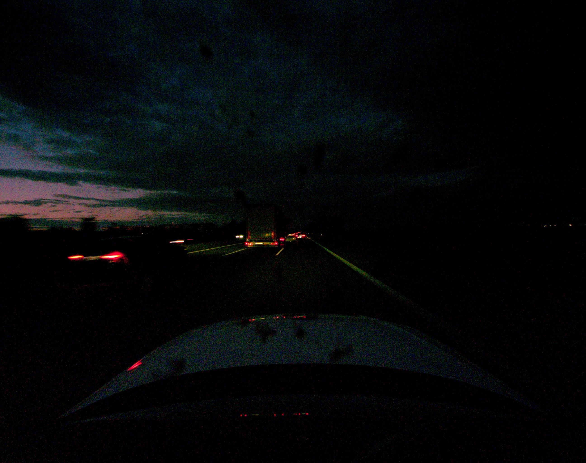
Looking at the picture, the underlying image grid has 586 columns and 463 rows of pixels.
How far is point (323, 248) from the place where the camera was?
19.4 metres

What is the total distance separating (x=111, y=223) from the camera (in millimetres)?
40051

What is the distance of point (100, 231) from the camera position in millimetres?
37670

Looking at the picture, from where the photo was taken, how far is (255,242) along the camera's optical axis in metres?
17.7

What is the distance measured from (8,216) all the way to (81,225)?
659cm

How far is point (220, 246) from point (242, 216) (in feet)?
31.8

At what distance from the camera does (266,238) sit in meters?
17.6

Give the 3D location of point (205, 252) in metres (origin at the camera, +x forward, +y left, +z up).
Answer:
(17.88, 7.48, -1.77)

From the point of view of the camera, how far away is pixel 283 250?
18087 millimetres

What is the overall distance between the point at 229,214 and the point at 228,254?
3.51m

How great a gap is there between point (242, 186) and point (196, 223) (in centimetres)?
6076

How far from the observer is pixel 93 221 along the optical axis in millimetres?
31977

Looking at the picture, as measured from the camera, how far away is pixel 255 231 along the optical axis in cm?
1762

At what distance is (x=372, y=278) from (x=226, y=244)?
77.8 ft

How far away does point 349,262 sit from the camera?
1056 cm

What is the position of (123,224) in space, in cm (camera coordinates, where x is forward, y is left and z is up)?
(4246, 3366, 114)

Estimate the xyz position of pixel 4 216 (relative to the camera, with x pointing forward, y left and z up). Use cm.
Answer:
(2559, 3413, 154)
